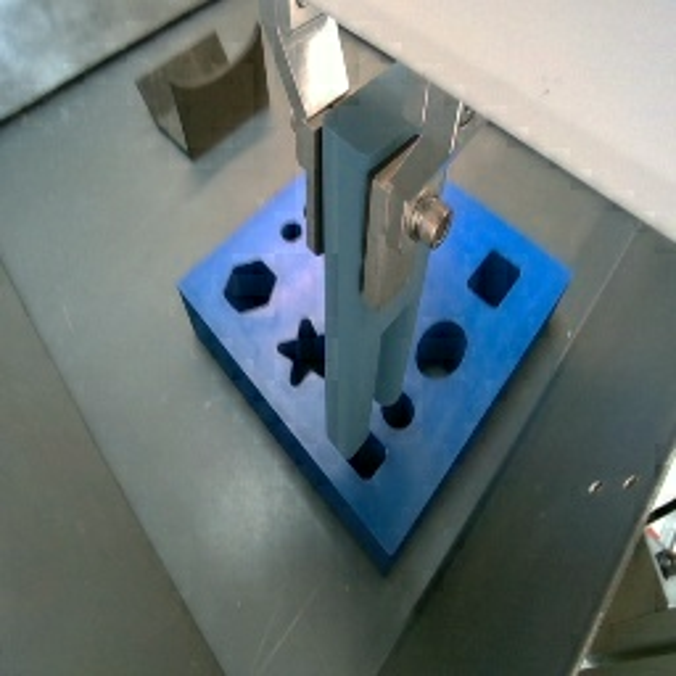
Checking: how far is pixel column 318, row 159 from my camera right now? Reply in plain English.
Looks like 12.7 cm.
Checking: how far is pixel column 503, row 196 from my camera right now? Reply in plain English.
Looks like 44.1 cm.
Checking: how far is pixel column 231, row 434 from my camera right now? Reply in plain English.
Looks like 33.2 cm.
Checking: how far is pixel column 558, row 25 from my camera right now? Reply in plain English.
Looks like 6.7 cm.
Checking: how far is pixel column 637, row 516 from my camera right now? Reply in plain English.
Looks like 15.7 cm.
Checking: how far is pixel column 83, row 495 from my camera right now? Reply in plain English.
Looks like 28.6 cm.
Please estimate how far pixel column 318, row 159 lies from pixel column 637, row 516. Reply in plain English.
I get 15.5 cm.
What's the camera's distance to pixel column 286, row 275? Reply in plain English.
33.6 cm or so.
